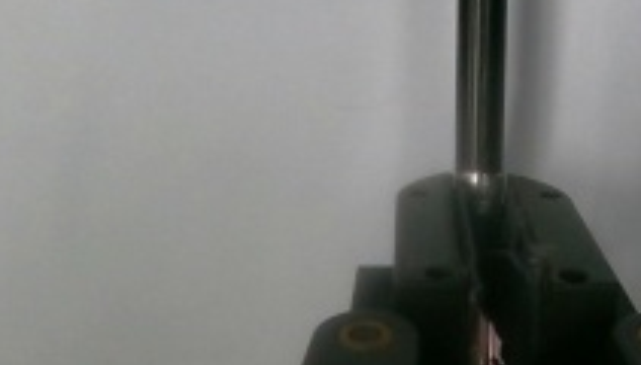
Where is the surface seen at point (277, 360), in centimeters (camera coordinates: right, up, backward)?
(-0.9, -3.8, -14.1)

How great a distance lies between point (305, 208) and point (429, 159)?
0.027 m

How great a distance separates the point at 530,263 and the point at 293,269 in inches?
2.65

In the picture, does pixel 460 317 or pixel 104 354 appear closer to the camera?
pixel 460 317

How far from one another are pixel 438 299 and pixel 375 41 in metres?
0.065

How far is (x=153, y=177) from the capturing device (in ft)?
0.465

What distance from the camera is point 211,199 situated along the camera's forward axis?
5.47 inches

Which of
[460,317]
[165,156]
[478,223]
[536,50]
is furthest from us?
[165,156]

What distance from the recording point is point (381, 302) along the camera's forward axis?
0.270ft

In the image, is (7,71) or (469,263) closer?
(469,263)

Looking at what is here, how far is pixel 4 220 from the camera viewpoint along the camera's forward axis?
5.99 inches

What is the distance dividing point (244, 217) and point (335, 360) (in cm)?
7.3

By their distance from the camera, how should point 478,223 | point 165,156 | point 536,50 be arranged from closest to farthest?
point 478,223
point 536,50
point 165,156

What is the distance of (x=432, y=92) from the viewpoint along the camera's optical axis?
124 mm

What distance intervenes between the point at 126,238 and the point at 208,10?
51 millimetres

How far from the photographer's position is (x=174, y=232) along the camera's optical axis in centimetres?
14.2

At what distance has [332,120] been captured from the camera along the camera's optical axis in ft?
0.426

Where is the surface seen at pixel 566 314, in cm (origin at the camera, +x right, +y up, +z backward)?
(2.7, -1.5, -7.0)

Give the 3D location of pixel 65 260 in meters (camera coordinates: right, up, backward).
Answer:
(-0.054, -0.017, -0.150)

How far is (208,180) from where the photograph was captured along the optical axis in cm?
13.9

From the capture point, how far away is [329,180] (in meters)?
0.132

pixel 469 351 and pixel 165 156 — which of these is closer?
pixel 469 351
